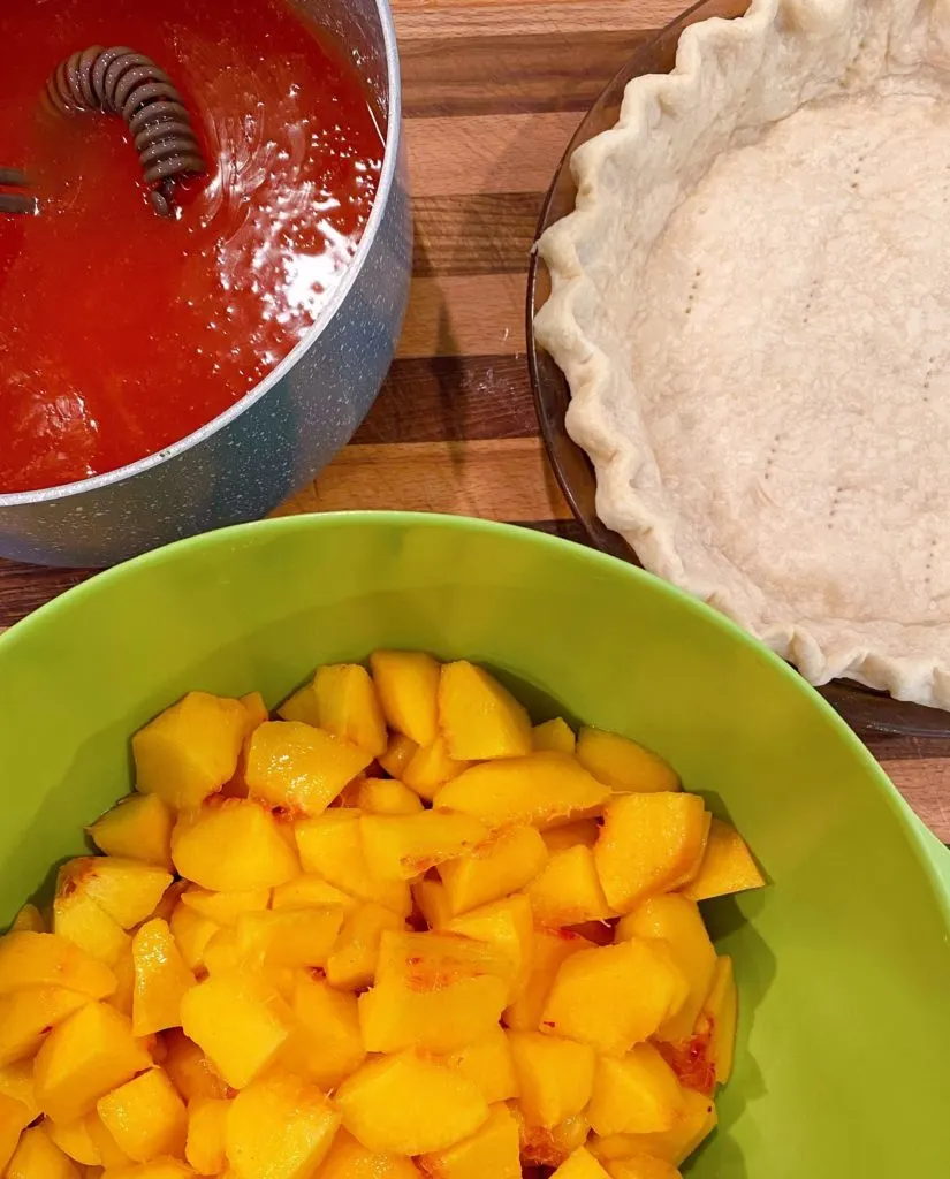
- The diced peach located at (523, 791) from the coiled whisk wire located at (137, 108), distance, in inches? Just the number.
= 7.8
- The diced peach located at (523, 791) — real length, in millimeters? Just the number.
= 43
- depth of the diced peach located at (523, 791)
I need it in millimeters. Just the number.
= 432
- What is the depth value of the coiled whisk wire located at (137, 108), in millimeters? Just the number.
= 422
